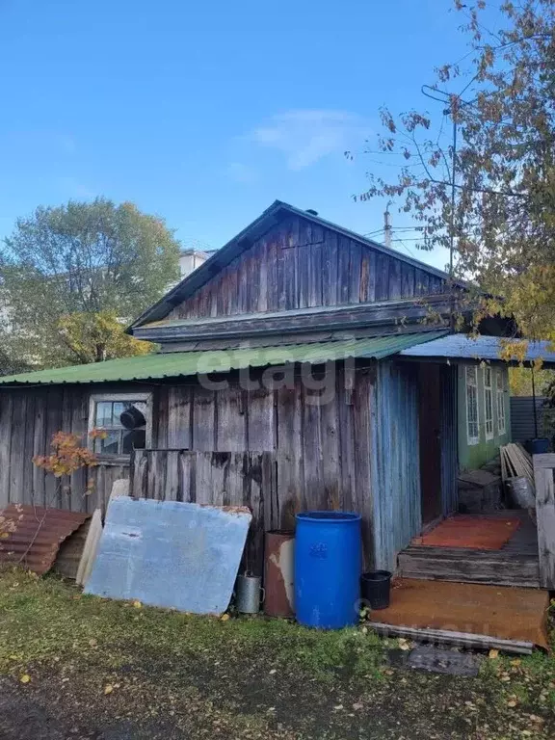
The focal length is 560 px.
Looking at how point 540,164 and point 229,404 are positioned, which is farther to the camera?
point 229,404

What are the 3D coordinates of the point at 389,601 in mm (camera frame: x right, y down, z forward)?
(1136, 2345, 5629)

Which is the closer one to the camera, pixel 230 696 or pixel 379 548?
pixel 230 696

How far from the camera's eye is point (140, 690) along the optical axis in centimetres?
421

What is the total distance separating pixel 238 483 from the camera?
21.8 feet

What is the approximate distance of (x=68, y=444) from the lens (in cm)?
784

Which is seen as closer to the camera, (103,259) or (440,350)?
(440,350)

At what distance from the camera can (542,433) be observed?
52.1 feet

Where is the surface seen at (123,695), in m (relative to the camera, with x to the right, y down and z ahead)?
(-1.14, 2.42, 4.14)

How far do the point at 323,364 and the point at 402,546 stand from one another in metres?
2.48

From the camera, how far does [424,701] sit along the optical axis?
3975 millimetres

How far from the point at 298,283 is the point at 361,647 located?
21.5ft

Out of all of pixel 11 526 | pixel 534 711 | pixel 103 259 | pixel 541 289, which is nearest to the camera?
pixel 534 711

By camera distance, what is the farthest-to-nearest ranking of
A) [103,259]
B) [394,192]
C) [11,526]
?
[103,259]
[11,526]
[394,192]

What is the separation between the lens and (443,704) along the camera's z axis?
12.9 ft

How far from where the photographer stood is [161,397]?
25.4ft

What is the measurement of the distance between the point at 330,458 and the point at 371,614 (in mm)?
1717

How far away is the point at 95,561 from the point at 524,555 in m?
4.95

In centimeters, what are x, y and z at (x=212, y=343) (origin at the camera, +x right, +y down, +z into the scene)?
(-125, -51, 1071)

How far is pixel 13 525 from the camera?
7.70m

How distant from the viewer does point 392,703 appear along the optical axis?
396 cm

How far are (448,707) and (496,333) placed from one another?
7.50 metres

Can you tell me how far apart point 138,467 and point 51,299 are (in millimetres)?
16036
